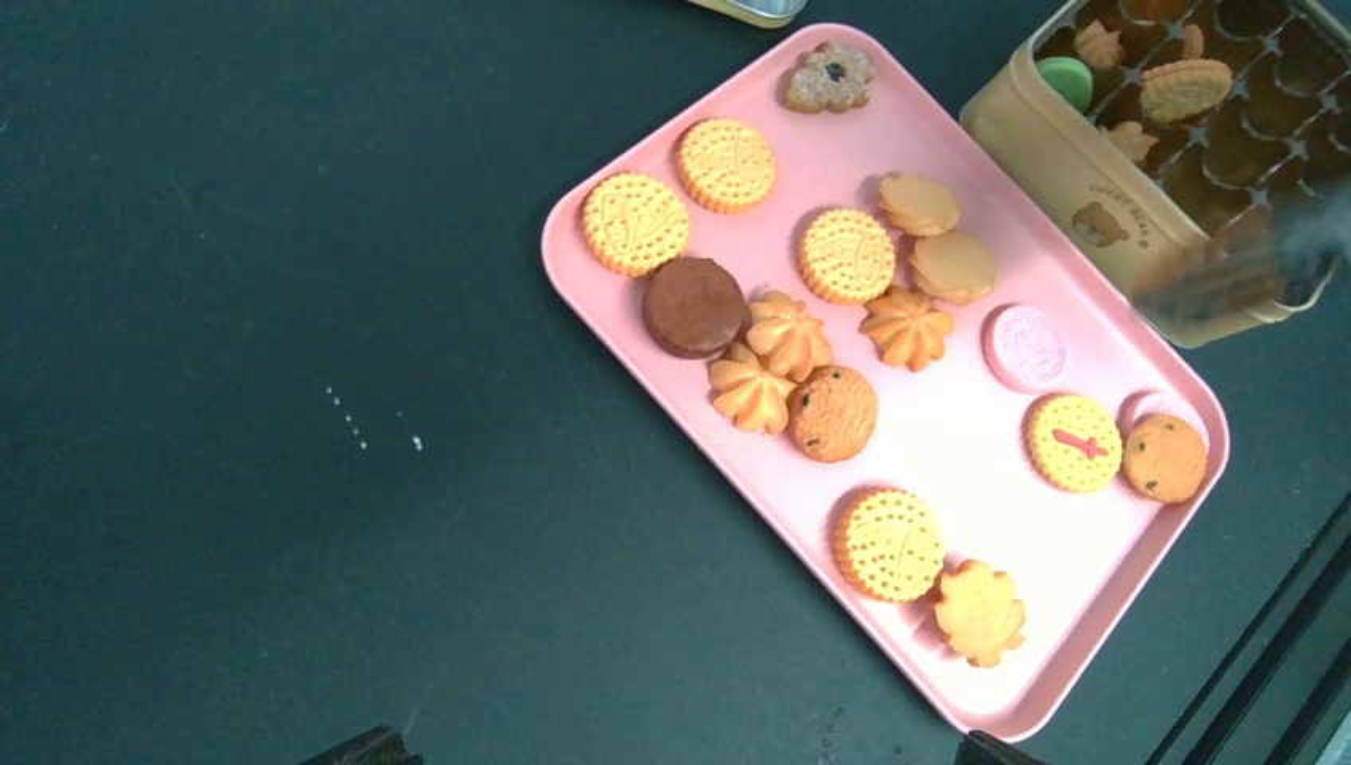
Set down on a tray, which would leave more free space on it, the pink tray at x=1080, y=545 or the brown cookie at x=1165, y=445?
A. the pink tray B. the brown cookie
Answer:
B
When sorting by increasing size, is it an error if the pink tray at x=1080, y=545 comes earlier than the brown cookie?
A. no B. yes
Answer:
B
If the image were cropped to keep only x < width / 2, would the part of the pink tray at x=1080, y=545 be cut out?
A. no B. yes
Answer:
B
